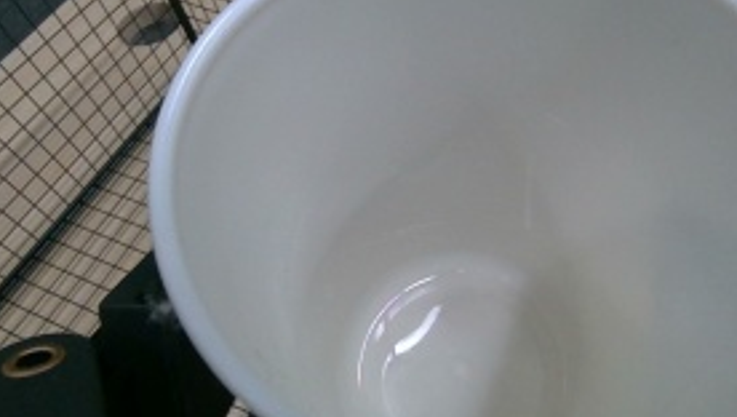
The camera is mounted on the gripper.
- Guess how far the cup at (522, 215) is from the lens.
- 10.4 centimetres, roughly.
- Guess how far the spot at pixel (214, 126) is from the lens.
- 6.2 centimetres, roughly.
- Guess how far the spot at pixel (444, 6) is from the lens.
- 7.2 centimetres, roughly.
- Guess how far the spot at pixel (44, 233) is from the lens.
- 36.1 centimetres, roughly.
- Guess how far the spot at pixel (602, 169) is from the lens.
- 8.3 centimetres, roughly.
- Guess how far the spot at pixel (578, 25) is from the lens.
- 7.0 centimetres, roughly.
